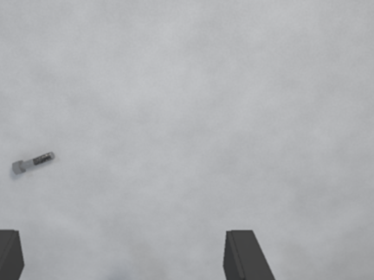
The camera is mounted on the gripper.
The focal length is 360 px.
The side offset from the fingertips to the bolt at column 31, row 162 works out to 61 mm to the left.
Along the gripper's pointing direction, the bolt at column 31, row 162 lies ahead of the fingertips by 77 mm.
